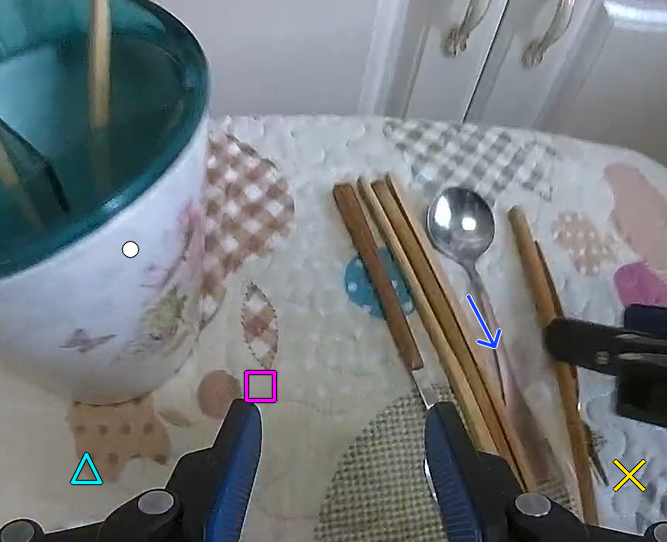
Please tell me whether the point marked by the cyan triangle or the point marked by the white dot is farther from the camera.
the point marked by the cyan triangle
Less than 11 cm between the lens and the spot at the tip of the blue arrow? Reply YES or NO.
NO
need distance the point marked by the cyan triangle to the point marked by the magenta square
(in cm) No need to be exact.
8 cm
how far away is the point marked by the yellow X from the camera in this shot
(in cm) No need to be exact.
19 cm
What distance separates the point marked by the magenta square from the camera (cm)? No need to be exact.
20 cm
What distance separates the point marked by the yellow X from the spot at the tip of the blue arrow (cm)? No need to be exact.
10 cm
